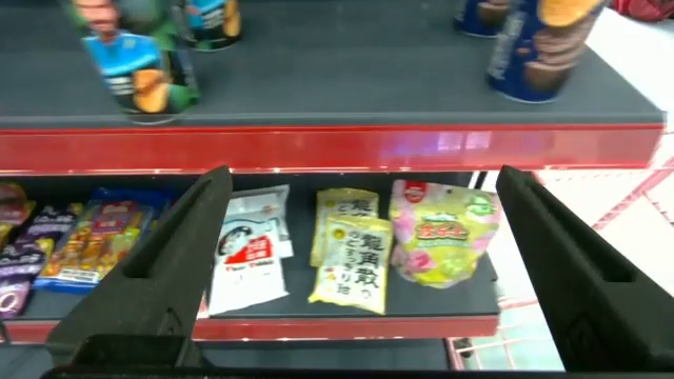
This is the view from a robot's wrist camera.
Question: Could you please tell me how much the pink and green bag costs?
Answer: I'm sorry, but I can't tell its price from this photo.

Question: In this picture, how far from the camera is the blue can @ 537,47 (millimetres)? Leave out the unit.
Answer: 275

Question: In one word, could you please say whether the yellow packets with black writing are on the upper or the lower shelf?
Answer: Lower

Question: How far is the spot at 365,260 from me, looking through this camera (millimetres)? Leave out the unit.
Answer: 647

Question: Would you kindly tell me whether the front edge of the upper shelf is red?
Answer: Yes, the front edge of the upper shelf is red.

